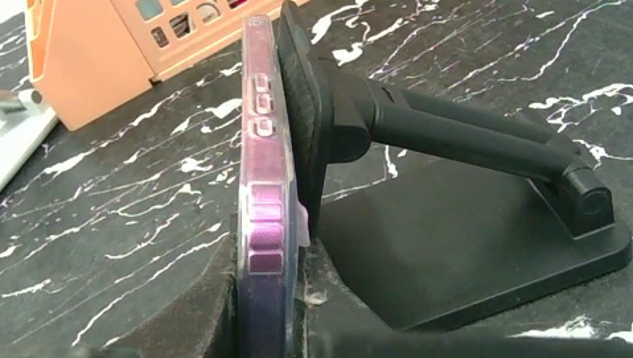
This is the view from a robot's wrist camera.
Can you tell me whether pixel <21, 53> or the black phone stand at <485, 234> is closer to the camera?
The black phone stand at <485, 234>.
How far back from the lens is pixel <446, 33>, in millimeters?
About 317 millimeters.
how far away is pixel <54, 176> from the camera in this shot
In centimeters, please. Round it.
About 35 centimeters.
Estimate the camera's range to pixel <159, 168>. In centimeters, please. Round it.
About 31 centimeters.
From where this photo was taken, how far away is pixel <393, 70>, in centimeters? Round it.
About 31 centimeters.
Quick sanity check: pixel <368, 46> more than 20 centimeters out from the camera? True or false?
True.
